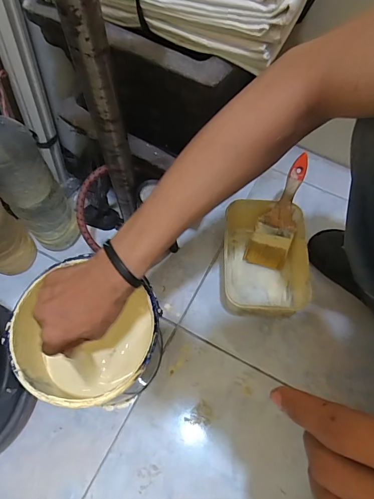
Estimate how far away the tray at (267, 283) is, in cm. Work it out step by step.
Edge pixels: (266, 200), (266, 315)
True size across the view ~ 21.2 cm
Apparent size = 315 - 200 = 115 px
Focal length ~ 350 px
Distance from the camera = focal length * true size / apparent size = 350 * 21.2 / 115 = 64.5 cm
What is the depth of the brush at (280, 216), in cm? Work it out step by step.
Edge pixels: (303, 152), (262, 266)
True size across the view ~ 21.9 cm
Apparent size = sqrt((303 - 262)**2 + (266 - 152)**2) = 121 px
Distance from the camera = focal length * true size / apparent size = 350 * 21.9 / 121 = 63.3 cm
